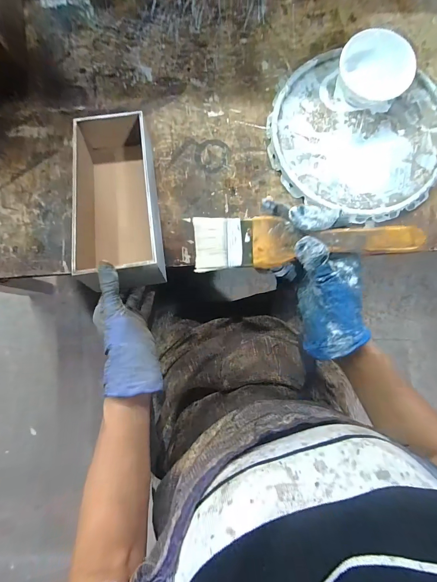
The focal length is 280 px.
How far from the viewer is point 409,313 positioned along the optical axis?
1.062 m

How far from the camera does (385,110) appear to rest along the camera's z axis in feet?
1.575

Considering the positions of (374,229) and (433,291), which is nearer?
(374,229)

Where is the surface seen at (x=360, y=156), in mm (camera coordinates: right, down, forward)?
(242, -229, 474)

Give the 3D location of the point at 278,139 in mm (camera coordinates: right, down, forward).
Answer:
(101, -255, 465)

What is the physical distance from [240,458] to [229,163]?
0.438 meters

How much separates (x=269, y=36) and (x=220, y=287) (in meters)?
0.706

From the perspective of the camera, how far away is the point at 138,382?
29.5 cm

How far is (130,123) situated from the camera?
453mm

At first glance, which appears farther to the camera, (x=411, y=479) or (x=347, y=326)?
(x=347, y=326)

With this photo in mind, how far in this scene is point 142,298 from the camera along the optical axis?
402mm

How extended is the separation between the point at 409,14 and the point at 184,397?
2.557 ft

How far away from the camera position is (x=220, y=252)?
0.919 feet

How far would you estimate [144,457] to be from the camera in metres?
0.292

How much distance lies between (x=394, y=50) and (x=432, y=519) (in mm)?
611

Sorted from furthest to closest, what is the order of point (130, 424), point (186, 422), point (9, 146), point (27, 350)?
point (27, 350), point (9, 146), point (186, 422), point (130, 424)

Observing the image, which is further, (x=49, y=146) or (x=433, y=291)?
(x=433, y=291)

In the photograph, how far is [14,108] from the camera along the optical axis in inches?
19.04

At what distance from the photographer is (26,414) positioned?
1007 millimetres

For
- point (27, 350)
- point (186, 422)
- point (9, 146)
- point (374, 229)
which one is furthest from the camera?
point (27, 350)

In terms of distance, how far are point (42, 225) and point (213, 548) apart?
0.496 m

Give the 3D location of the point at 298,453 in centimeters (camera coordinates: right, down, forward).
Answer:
(5.9, 11.9, 20.4)

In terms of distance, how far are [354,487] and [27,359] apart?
3.900 feet
